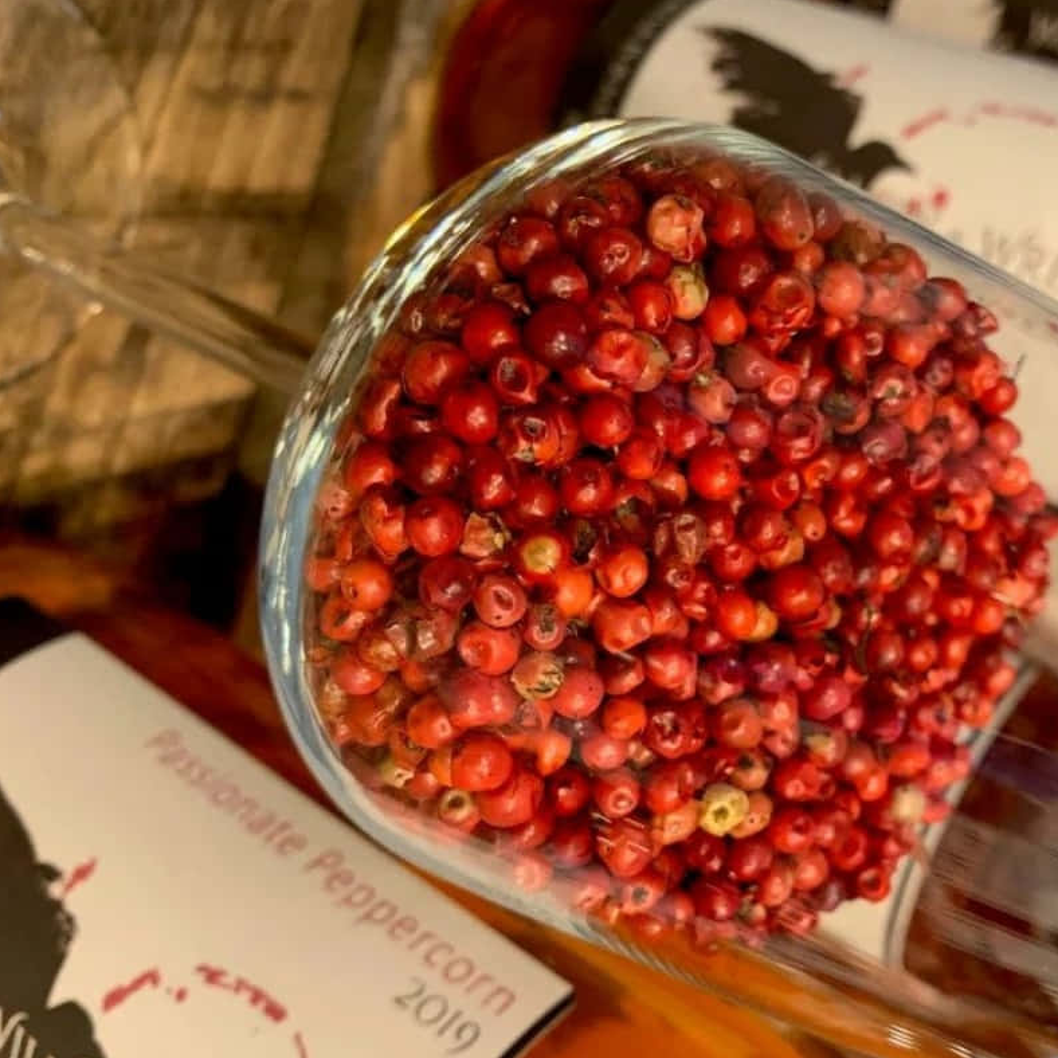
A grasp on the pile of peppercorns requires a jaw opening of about seven centimetres.
